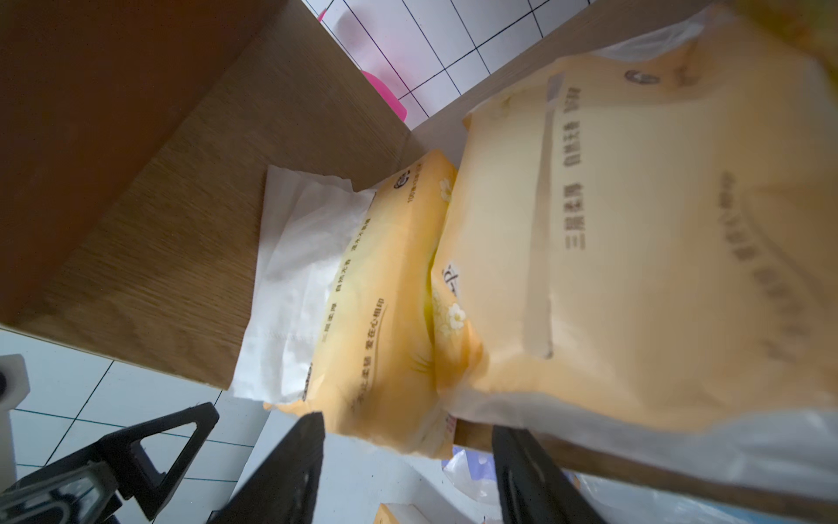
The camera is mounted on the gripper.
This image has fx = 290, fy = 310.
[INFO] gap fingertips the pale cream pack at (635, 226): 8.1 cm
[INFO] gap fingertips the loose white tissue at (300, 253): 10.1 cm
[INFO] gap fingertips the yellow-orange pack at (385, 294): 4.4 cm
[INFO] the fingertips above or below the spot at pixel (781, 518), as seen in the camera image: above
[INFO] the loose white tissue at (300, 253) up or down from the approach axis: up
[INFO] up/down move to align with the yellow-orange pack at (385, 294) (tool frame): 2.8 cm up
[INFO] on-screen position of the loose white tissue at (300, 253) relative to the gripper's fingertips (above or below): above
